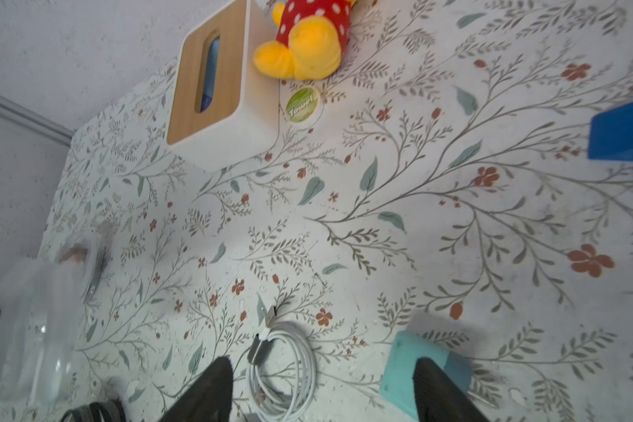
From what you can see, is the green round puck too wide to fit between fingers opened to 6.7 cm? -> no
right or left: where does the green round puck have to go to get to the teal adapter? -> right
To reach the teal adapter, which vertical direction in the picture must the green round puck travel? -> down
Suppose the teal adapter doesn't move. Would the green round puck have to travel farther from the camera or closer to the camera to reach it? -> closer
